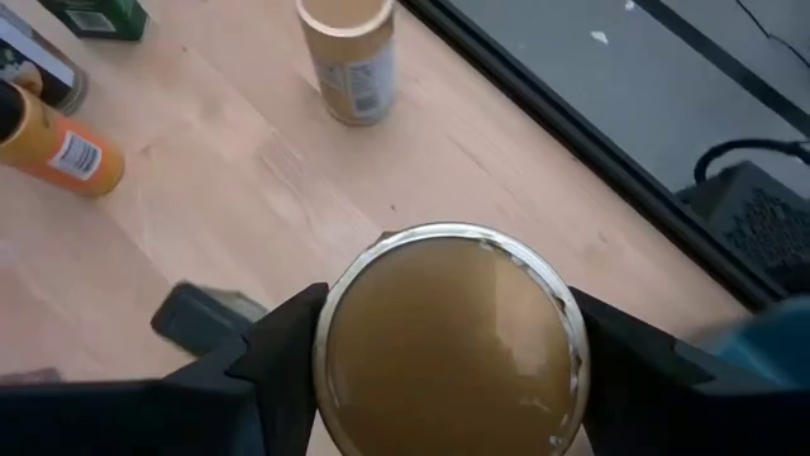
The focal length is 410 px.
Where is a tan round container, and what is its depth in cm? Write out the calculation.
Pixel: (451, 360)
Endpoints: (315, 339), (586, 339)
Apparent size = 586 - 315 = 271 px
True size: about 5.4 cm
Distance = focal length * true size / apparent size = 410 * 5.4 / 271 = 8.2 cm
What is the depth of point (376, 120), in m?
0.336
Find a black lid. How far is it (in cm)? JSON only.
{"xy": [13, 107], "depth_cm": 23.1}
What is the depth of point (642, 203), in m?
0.321
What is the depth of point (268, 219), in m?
0.318
